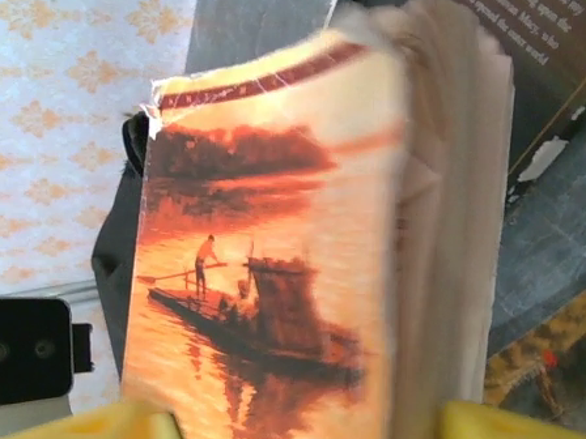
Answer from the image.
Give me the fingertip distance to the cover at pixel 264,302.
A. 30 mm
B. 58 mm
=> A. 30 mm
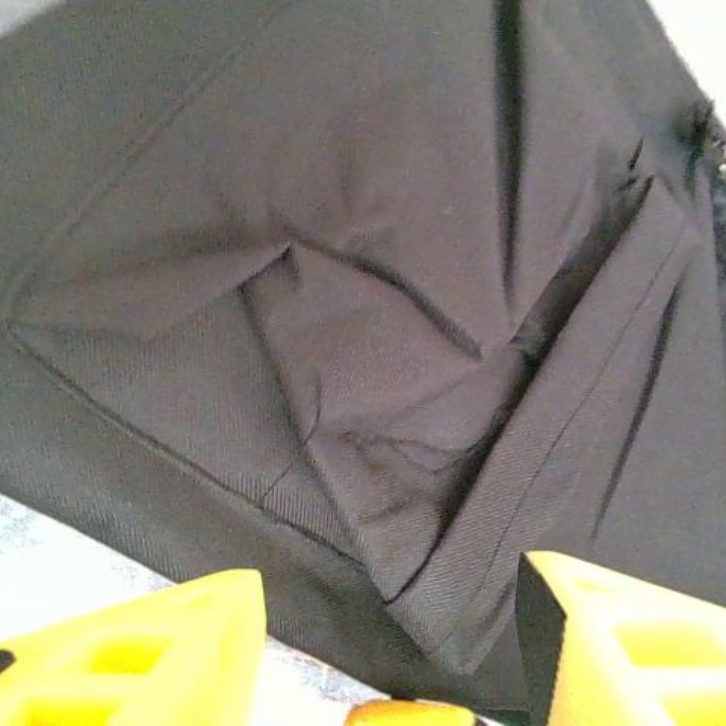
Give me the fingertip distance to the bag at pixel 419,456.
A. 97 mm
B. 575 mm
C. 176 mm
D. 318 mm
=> A. 97 mm
